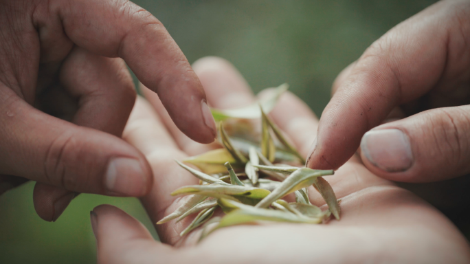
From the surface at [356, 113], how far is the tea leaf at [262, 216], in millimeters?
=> 61
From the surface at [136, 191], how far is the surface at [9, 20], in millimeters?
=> 81
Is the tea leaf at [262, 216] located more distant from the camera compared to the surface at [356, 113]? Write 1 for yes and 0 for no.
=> 0
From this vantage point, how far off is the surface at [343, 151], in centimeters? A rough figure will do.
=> 15
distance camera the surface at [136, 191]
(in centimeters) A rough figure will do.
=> 15
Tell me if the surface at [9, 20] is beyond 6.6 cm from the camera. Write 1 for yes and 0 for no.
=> 1
